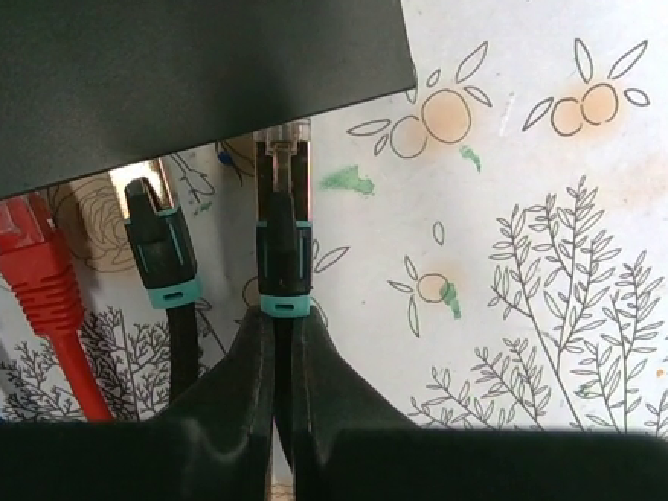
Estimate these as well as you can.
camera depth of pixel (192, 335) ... 13.6 centimeters.
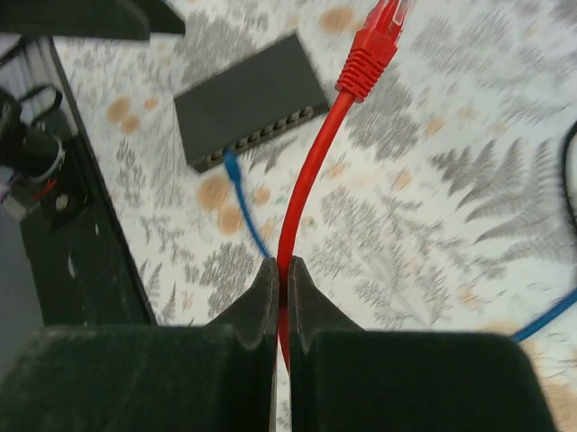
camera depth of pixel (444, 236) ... 28.3 centimeters.
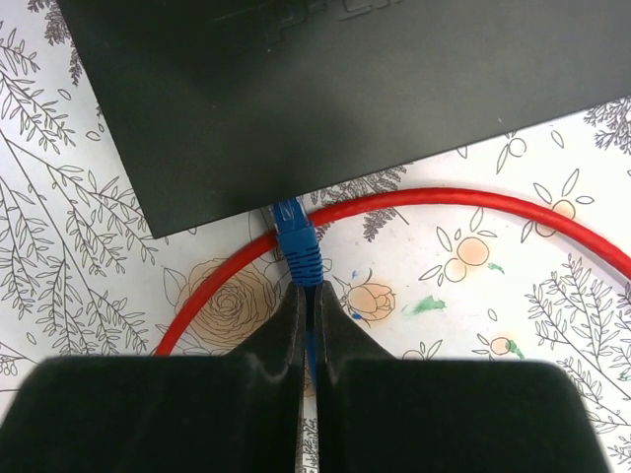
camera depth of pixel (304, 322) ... 10.1 centimeters.
